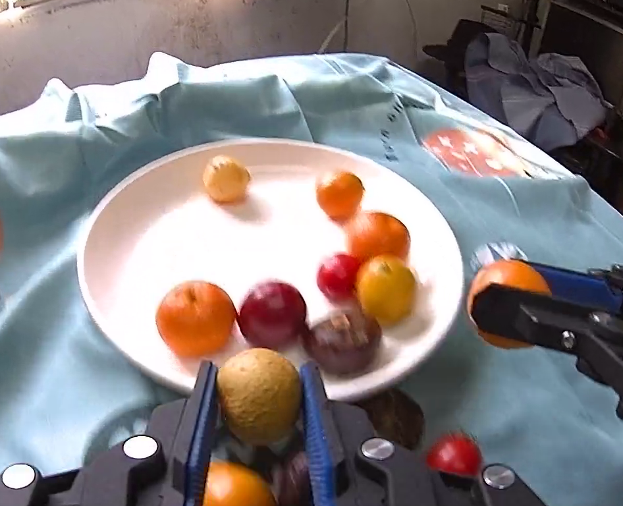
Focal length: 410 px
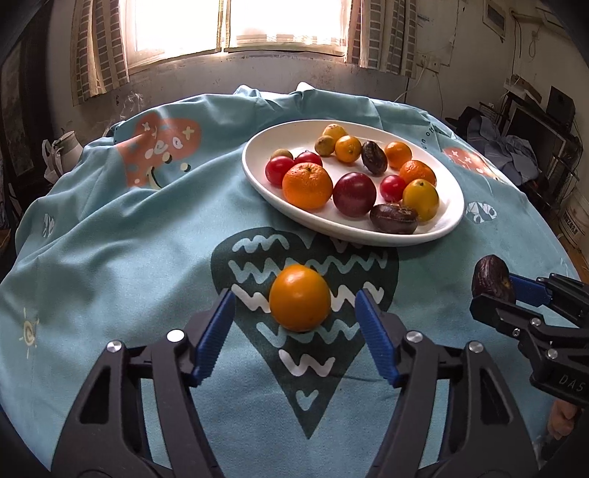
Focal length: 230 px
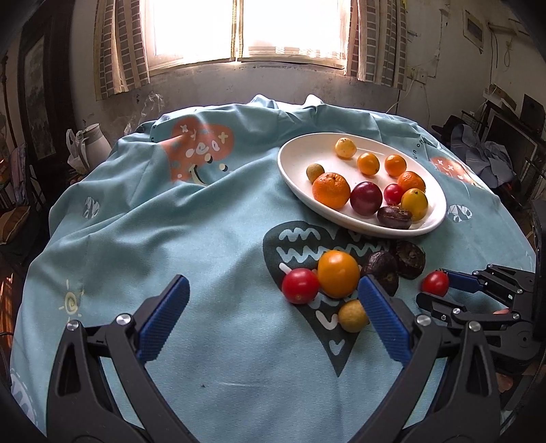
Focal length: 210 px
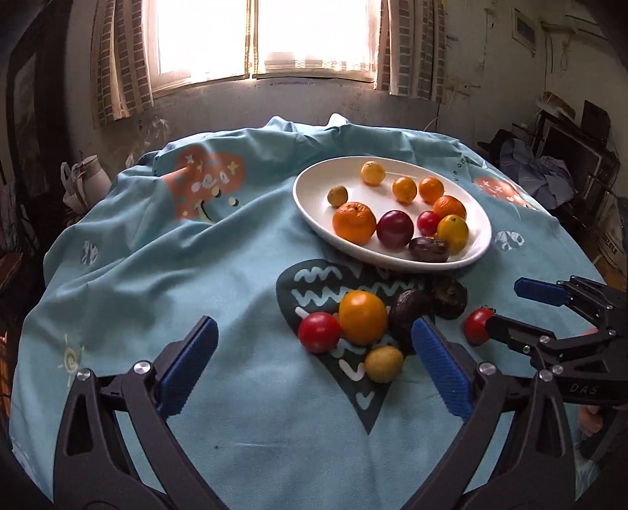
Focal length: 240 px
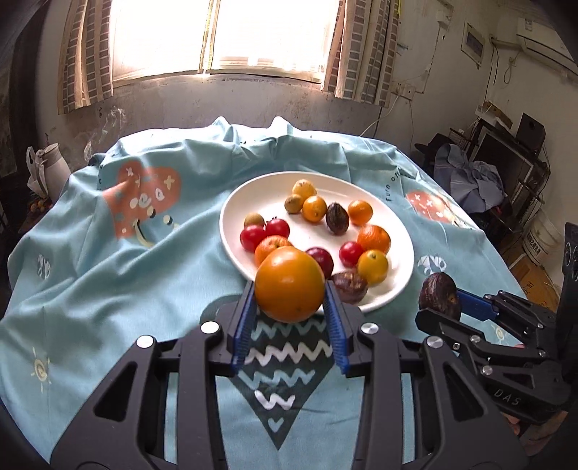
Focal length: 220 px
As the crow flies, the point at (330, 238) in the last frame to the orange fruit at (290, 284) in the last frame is 20.6 cm.
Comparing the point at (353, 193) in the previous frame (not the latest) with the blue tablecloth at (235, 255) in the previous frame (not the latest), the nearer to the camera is the blue tablecloth at (235, 255) in the previous frame (not the latest).
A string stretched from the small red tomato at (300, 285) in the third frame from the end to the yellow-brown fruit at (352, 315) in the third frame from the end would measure 4.7 cm.
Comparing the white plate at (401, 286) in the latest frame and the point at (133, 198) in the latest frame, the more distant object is the point at (133, 198) in the latest frame.
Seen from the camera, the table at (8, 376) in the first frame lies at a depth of 18.2 cm.
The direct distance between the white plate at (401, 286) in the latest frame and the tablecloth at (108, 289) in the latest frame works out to 31.5 cm.
